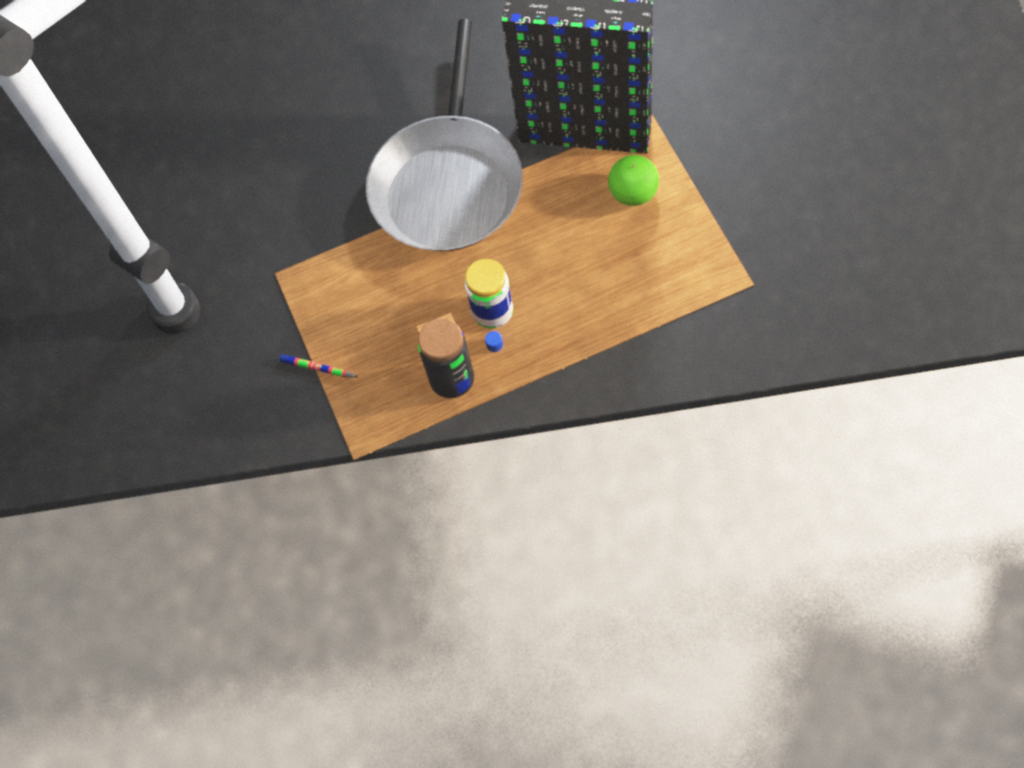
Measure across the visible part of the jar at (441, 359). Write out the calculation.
True span ≈ 6.2 cm
Edge pixels: (424, 365), (467, 351)
Apparent span = √((467 − 424)² + (365 − 351)²) = 45 px
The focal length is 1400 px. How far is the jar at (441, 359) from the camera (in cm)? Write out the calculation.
Distance = focal length × true span / apparent span = 1400 × 6.2 / 45 = 192.9 cm
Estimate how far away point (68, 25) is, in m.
2.38
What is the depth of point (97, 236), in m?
2.20
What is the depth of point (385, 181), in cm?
217.5
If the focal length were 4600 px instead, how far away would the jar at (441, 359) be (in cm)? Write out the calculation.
Distance = focal length × true span / apparent span = 4600 × 6.2 / 45 = 633.8 cm
